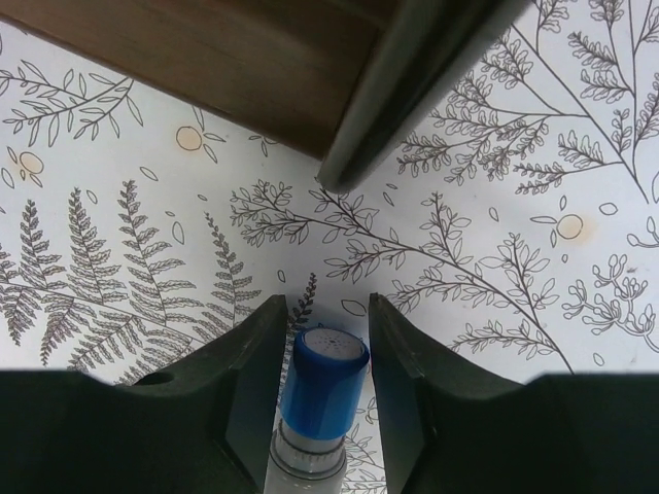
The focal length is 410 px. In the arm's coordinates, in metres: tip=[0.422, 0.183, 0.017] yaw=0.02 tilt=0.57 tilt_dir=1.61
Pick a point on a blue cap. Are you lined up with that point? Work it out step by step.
Blue cap: at (331, 357)
Where the gripper would land: (326, 299)
Gap right in the picture: about 0.003 m
Gap up in the picture: about -0.005 m
Picture right, in the arm's axes = (cos(yaw), sin(yaw)) = (cos(0.02), sin(0.02)) = (1.000, 0.020)
Picture up, in the arm's axes = (-sin(yaw), cos(yaw)) = (-0.020, 1.000)
Move = gap right * picture right + gap up * picture up = 0.003 * (1.000, 0.020) + (-0.005) * (-0.020, 1.000) = (0.003, -0.005) m
Target = tip + move = (0.422, 0.183) + (0.003, -0.005) = (0.425, 0.178) m
Length of the move = sqrt(0.003^2 + (-0.005)^2) = 0.006 m
Lined up (within 0.02 m)? 0.006 < 0.02, so yes
